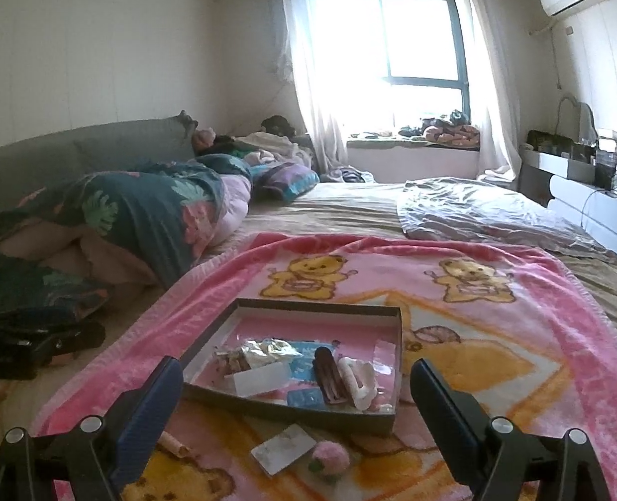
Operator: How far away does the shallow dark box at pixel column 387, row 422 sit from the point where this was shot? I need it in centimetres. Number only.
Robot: 28.4
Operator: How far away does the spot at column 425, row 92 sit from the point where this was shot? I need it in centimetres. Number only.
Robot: 290.2
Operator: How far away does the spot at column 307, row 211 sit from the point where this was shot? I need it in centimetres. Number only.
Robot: 130.6
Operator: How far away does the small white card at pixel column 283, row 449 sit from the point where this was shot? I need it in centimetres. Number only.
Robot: 27.6
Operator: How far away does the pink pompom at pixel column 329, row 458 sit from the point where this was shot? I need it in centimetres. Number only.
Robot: 24.2
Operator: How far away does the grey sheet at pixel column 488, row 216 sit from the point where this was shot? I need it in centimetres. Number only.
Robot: 102.6
